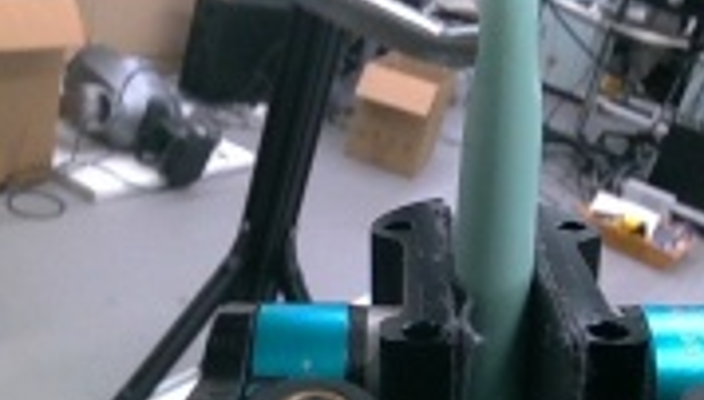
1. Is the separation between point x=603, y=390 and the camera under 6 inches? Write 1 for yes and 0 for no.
1
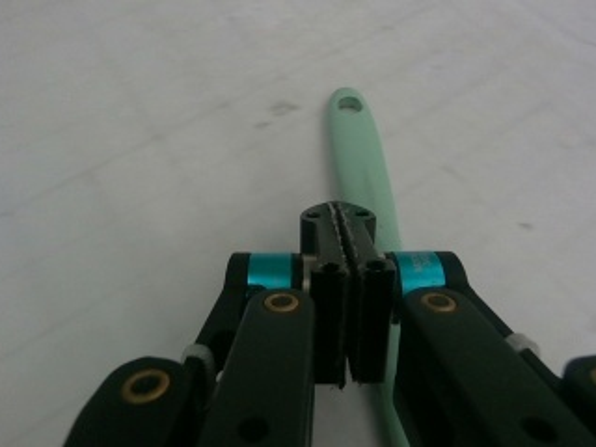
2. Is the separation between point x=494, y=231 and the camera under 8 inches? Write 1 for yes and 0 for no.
1
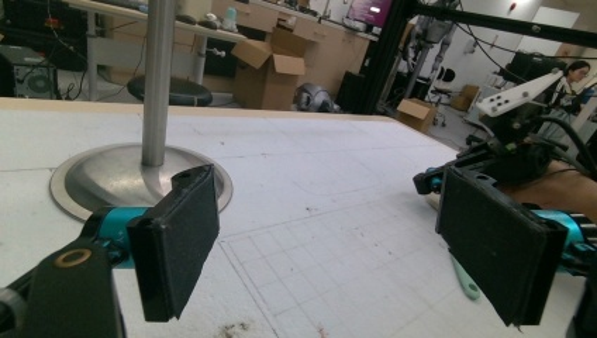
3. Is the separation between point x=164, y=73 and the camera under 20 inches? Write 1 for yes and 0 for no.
1
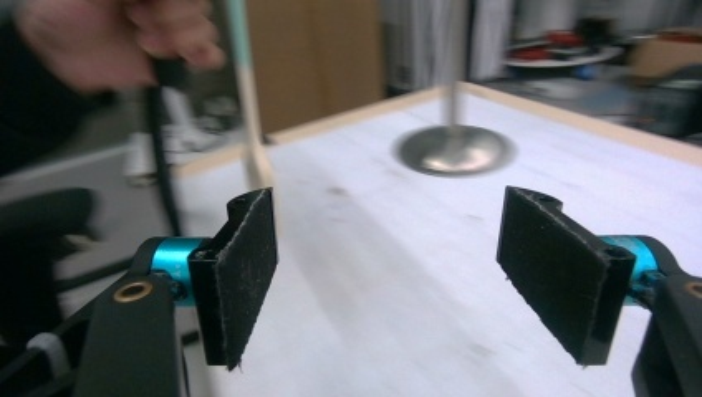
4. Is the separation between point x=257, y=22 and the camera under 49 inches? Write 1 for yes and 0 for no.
0
